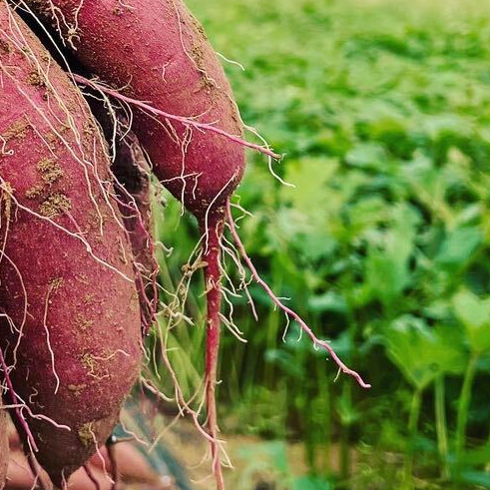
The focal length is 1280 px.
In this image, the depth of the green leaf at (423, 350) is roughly ninety-seven centimetres.
